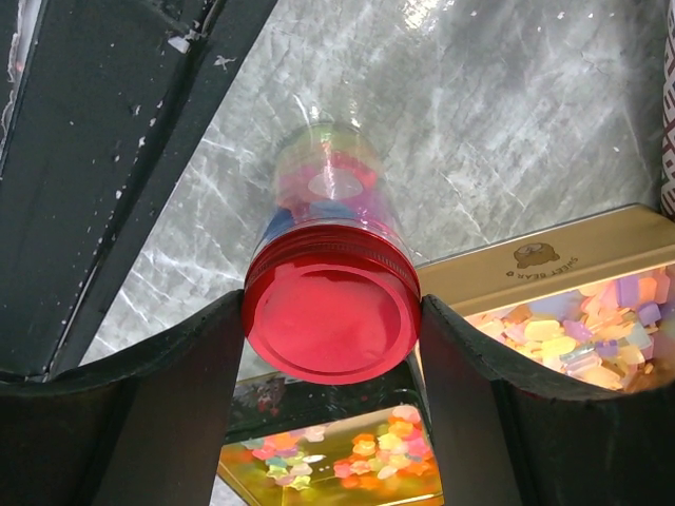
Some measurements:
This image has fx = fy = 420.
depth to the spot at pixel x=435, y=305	5 inches.
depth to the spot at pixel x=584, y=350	13 inches.
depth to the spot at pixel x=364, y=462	16 inches.
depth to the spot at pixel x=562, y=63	9 inches.
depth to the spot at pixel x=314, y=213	6 inches.
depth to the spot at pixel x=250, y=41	8 inches.
